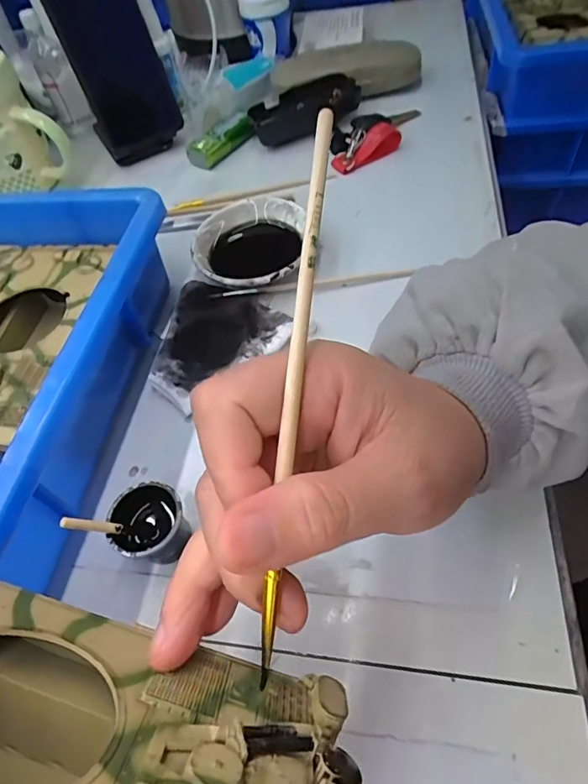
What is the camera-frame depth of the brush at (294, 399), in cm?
13.2
